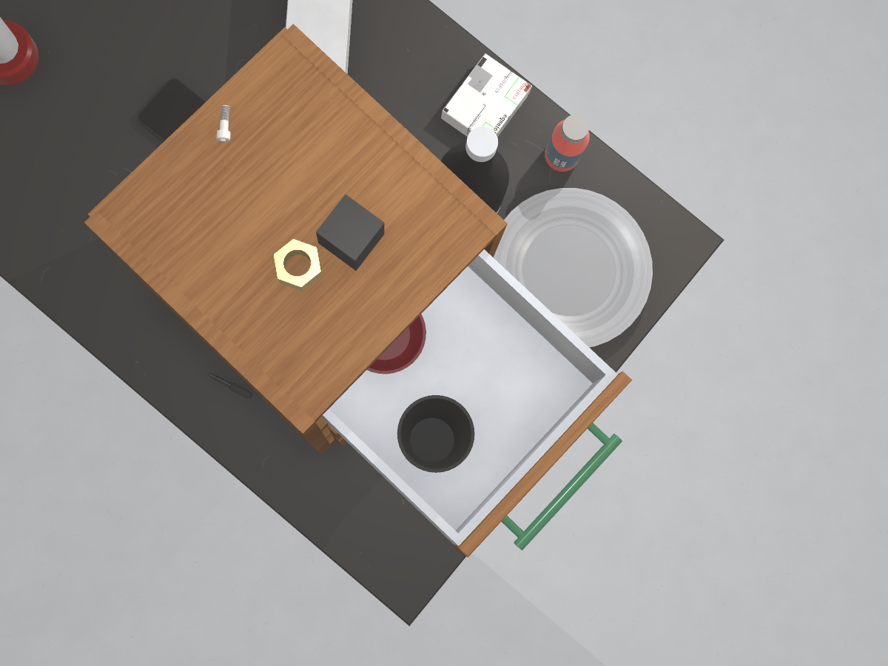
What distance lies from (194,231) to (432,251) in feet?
0.708

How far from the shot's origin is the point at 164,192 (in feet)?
3.511

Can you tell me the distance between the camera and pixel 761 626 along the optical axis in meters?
2.224

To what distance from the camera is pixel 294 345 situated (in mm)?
1054

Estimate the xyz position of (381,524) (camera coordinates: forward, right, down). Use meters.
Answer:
(1.363, -0.072, 0.221)

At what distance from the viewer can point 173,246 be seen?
41.84 inches

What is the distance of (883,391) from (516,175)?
1203 millimetres

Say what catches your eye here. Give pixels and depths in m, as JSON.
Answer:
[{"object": "block", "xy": [350, 232], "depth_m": 1.029}, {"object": "box", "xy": [486, 98], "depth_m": 1.420}]

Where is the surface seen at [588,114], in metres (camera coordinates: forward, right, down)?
(2.366, 0.290, -0.438)

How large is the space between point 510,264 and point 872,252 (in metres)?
1.223

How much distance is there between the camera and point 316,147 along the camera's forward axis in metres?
1.084

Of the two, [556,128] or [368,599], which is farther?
[368,599]

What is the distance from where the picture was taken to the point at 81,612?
7.097ft

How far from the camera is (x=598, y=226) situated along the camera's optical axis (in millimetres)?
1425

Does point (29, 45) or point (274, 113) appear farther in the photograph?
point (29, 45)

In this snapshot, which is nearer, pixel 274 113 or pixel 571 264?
pixel 274 113

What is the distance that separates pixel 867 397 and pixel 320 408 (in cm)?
156.9

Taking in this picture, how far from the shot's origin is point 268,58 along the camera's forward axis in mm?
1095
